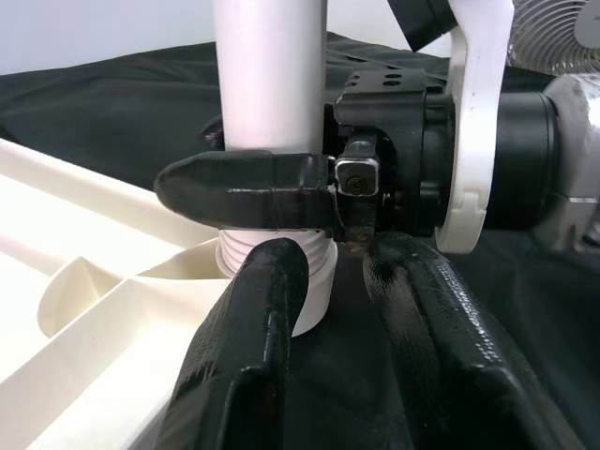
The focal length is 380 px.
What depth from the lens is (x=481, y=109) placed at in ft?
0.33

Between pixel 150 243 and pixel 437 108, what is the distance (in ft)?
0.48

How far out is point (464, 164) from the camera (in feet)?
0.34

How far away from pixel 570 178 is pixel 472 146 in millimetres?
28

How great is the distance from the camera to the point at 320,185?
0.11 meters

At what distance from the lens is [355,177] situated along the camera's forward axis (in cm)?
10.4

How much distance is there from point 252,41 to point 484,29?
0.204 feet

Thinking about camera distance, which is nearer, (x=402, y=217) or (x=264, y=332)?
(x=264, y=332)

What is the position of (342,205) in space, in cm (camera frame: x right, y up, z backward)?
(1.1, 0.5, -11.0)

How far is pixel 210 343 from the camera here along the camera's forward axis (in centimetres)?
6.3

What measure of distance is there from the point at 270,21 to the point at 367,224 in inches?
2.54

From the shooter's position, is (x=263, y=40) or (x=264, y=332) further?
(x=263, y=40)

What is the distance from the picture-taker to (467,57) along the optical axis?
0.321 ft

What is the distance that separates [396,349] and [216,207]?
0.07 metres

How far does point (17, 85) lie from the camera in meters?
0.43

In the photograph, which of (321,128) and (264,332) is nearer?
(264,332)

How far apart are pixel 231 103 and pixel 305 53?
0.03 m

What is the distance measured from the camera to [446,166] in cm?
10.9

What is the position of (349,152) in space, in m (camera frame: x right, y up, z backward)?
(0.013, 0.020, -0.106)

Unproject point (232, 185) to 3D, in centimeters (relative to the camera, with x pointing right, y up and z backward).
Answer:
(-2.1, 1.1, -11.2)

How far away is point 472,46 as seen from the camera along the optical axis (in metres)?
0.10
